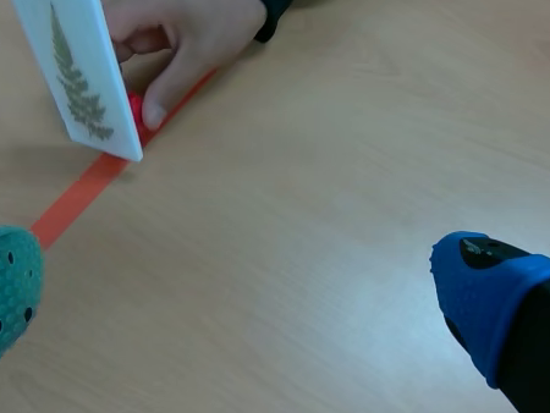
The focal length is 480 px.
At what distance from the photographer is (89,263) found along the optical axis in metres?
0.303

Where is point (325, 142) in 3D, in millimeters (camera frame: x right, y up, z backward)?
(38, 47, -358)

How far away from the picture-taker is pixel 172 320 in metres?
0.288

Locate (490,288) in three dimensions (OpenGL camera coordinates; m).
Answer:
(0.041, -0.016, -0.088)

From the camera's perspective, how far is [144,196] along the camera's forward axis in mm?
329

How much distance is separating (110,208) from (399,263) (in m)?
0.196

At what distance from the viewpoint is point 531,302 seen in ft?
0.267

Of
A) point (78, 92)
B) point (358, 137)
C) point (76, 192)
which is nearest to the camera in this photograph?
point (78, 92)

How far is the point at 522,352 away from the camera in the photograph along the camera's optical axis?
0.084 m

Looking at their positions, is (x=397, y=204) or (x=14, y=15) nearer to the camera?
(x=397, y=204)

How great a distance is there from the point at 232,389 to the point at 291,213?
0.121 m

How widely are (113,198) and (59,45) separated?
103mm

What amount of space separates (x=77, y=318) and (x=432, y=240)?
23.3cm

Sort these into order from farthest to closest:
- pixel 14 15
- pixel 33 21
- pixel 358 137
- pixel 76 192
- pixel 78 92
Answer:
pixel 14 15, pixel 358 137, pixel 76 192, pixel 78 92, pixel 33 21

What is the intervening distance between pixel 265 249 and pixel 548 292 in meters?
0.242

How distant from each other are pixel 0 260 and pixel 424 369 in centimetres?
24.9

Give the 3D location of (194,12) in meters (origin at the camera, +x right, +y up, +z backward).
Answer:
(-0.052, 0.126, -0.321)

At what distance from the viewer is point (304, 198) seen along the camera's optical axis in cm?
33.4

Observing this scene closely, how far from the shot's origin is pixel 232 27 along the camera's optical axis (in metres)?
0.337

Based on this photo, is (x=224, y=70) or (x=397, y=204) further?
(x=224, y=70)

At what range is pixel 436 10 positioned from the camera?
0.435m

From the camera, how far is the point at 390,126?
14.50 inches

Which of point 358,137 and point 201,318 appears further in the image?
point 358,137
